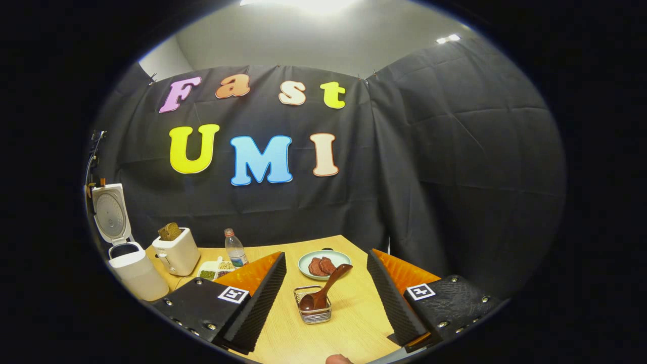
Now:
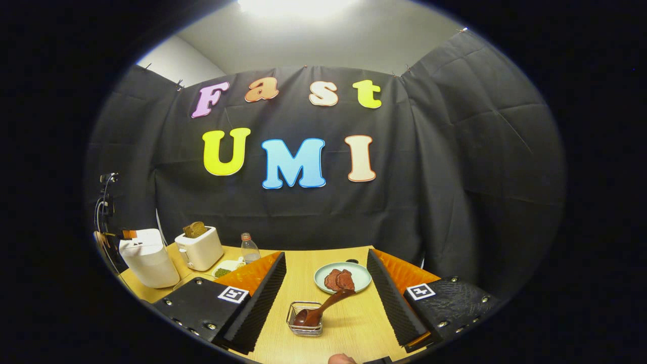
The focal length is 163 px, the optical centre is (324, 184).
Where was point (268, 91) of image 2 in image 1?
[239, 88]
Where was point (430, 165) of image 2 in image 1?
[388, 160]
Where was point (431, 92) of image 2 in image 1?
[393, 96]
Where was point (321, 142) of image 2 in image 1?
[288, 139]
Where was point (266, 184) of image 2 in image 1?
[234, 181]
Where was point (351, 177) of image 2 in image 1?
[315, 172]
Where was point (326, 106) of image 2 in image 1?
[294, 105]
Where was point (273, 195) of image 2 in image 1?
[241, 192]
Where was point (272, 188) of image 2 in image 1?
[241, 185]
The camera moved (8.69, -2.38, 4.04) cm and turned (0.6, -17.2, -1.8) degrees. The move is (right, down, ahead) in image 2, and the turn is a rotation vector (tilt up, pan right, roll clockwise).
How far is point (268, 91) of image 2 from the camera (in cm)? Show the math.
In image 1: (239, 88)
Lens distortion: too large to triangulate
Depth ≈ 84.9 cm
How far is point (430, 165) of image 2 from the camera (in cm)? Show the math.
In image 1: (388, 160)
Lens distortion: too large to triangulate
Depth ≈ 78.5 cm
